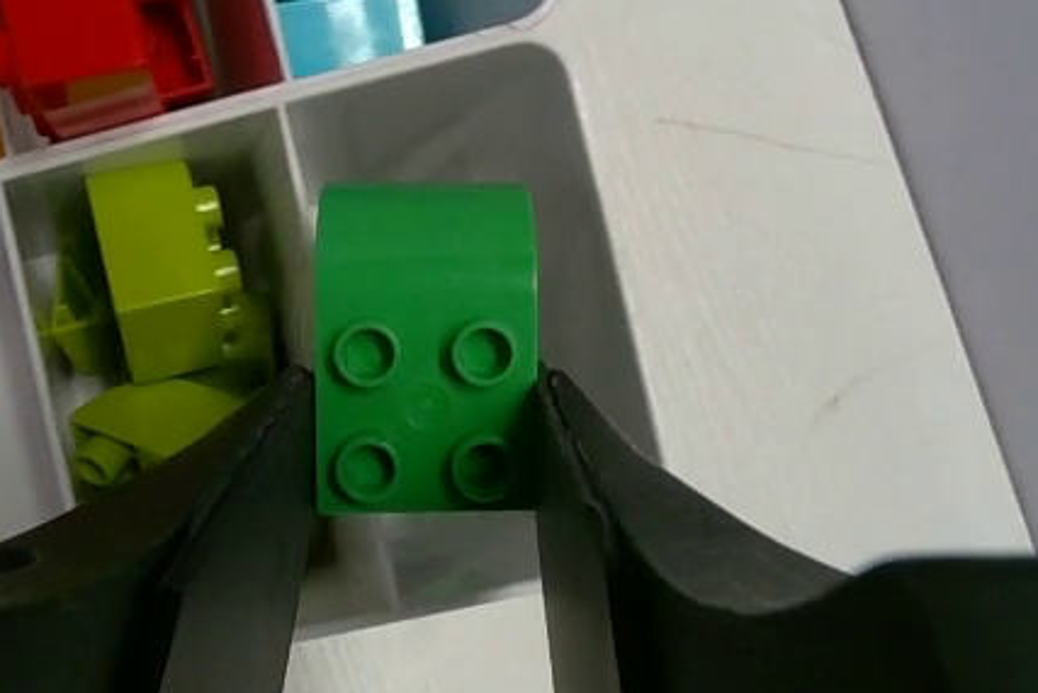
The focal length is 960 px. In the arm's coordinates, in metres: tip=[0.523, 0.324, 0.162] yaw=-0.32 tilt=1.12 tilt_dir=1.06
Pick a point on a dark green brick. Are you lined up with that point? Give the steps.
Dark green brick: at (429, 351)
Going straight down, the gripper lands at: (424, 389)
Gap right in the picture ~ -0.004 m
Gap up in the picture ~ 0.005 m
Picture right, in the arm's axes = (cos(yaw), sin(yaw)) = (cos(-0.32), sin(-0.32)) = (0.949, -0.315)
Picture up, in the arm's axes = (-sin(yaw), cos(yaw)) = (0.315, 0.949)
Move = gap right * picture right + gap up * picture up = -0.004 * (0.949, -0.315) + 0.005 * (0.315, 0.949) = (-0.002, 0.006) m
Target = tip + move = (0.523, 0.324) + (-0.002, 0.006) = (0.521, 0.330) m
Length of the move = sqrt((-0.002)**2 + 0.006**2) = 0.006 m
Lined up (within 0.02 m)? 0.006 < 0.02, so yes
